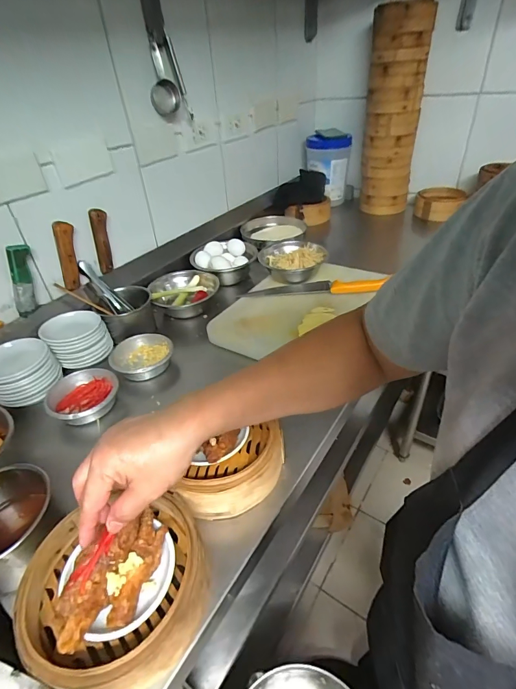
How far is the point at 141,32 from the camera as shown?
29.09 inches

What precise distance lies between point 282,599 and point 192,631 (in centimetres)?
74.9

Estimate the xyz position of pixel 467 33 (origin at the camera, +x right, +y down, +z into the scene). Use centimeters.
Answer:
(61.8, -91.8, 107.7)

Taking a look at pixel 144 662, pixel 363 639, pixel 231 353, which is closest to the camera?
pixel 144 662

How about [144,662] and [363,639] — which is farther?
[363,639]

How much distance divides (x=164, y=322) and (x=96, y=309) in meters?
0.145

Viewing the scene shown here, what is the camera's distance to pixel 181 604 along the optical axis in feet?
1.118

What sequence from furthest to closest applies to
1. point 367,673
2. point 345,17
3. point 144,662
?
point 345,17, point 367,673, point 144,662

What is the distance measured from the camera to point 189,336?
80.9 centimetres

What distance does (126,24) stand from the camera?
2.292ft

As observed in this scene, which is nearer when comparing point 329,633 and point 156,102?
point 156,102

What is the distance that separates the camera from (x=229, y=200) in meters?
1.255

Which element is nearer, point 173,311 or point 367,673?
point 173,311

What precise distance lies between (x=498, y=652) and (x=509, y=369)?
16.7 cm

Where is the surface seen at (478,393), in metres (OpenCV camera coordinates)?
(0.143, 0.032, 0.236)

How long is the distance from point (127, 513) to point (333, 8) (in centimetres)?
150.6

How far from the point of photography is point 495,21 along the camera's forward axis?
106.4cm

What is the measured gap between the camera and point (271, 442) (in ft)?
1.560

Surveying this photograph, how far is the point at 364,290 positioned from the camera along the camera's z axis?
81.7 cm

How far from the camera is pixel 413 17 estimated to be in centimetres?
99.1

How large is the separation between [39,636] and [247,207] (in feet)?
3.796

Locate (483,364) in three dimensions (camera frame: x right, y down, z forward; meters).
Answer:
(0.141, 0.012, 0.228)

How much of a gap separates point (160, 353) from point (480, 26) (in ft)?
4.337
